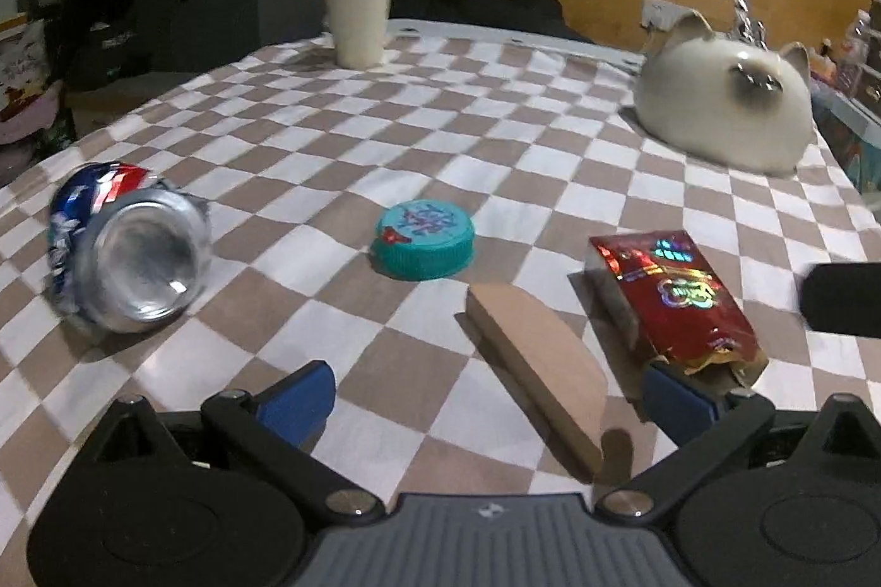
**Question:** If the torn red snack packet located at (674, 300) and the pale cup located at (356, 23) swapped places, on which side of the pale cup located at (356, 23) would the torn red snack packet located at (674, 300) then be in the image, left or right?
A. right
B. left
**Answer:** B

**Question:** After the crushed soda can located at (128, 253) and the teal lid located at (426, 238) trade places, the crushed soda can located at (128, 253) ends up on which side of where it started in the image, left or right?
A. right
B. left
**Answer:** A

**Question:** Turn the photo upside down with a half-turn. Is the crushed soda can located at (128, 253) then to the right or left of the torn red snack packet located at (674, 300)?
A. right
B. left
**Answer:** A

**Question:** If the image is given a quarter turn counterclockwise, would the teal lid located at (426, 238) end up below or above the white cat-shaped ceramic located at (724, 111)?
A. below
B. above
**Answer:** A

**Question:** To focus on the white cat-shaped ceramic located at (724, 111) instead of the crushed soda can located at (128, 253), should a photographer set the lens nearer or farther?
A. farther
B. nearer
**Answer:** A

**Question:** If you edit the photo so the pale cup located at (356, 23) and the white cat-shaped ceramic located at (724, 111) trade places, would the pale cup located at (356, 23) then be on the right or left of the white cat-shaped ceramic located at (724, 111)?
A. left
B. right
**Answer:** B

